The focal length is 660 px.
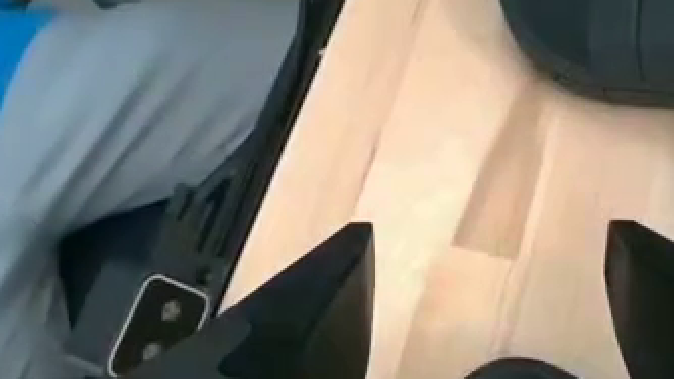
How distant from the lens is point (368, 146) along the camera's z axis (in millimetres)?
333

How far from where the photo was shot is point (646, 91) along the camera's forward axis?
0.267m

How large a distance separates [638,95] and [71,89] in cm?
57.2

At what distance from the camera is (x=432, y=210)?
307mm

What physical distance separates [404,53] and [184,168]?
41.5cm

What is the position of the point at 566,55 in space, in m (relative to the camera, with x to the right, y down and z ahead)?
(0.104, -0.061, 0.282)

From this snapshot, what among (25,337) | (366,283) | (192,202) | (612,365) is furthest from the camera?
(25,337)

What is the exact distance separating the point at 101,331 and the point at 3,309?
0.438 metres

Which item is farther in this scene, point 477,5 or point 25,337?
point 25,337

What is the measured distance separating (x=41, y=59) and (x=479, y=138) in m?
0.543

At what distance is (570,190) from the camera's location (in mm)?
285

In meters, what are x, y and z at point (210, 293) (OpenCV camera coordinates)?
(-0.058, 0.048, 0.327)

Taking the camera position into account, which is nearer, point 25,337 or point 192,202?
point 192,202

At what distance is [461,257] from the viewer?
29.4cm

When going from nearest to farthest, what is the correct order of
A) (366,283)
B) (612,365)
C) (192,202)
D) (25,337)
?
(366,283), (612,365), (192,202), (25,337)

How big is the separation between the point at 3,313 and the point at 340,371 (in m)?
0.660

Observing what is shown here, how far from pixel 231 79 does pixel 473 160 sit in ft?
1.377

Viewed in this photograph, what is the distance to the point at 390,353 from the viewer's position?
0.290 m

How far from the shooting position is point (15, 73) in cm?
70.0

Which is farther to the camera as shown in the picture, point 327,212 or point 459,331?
point 327,212

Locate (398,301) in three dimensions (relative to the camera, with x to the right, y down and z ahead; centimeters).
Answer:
(2.9, 5.0, 29.7)

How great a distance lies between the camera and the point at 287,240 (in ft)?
1.083

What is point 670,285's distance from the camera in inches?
3.08
